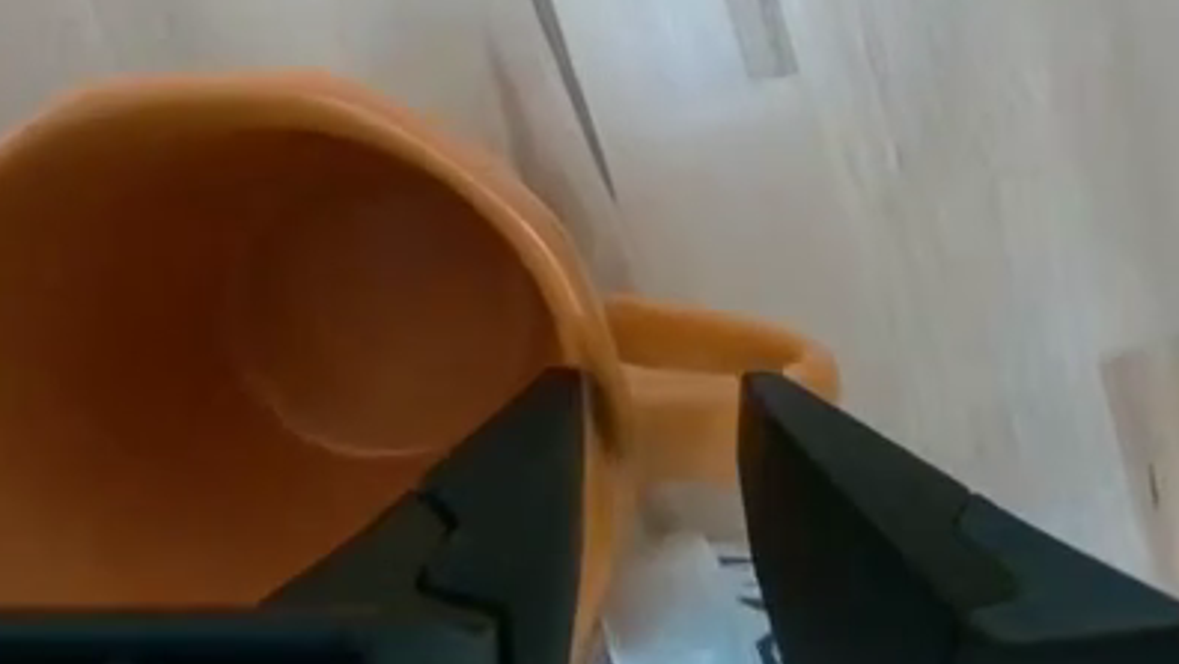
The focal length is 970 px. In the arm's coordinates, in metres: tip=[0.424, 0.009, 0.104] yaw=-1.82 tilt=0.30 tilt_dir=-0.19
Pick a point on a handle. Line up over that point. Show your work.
Handle: pixel (733, 340)
Where the gripper would land: (661, 391)
Gap right in the picture: about 0.013 m
Gap up in the picture: about 0.001 m
Picture right, in the arm's axes = (cos(yaw), sin(yaw)) = (cos(-1.82), sin(-1.82)) = (-0.247, -0.969)
Picture up, in the arm's axes = (-sin(yaw), cos(yaw)) = (0.969, -0.247)
Move = gap right * picture right + gap up * picture up = 0.013 * (-0.247, -0.969) + 0.001 * (0.969, -0.247) = (-0.002, -0.013) m
Target = tip + move = (0.424, 0.009) + (-0.002, -0.013) = (0.422, -0.004) m
Distance to move = sqrt((-0.002)^2 + (-0.013)^2) = 0.013 m
Lined up already (within 0.02 m)? 0.013 < 0.02, so yes
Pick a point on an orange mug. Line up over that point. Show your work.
Orange mug: pixel (212, 367)
Where the gripper would land: (661, 391)
Gap right in the picture: about -0.080 m
Gap up in the picture: about -0.009 m (measured parallel to the ground, though from here the point appears above the landing spot)
Picture right, in the arm's axes = (cos(yaw), sin(yaw)) = (cos(-1.82), sin(-1.82)) = (-0.247, -0.969)
Picture up, in the arm's axes = (-sin(yaw), cos(yaw)) = (0.969, -0.247)
Move = gap right * picture right + gap up * picture up = -0.080 * (-0.247, -0.969) + (-0.009) * (0.969, -0.247) = (0.011, 0.080) m
Target = tip + move = (0.424, 0.009) + (0.011, 0.080) = (0.435, 0.089) m
Distance to move = sqrt(0.011^2 + 0.080^2) = 0.081 m
Lined up already (within 0.02 m)? 0.081 >= 0.02, so no
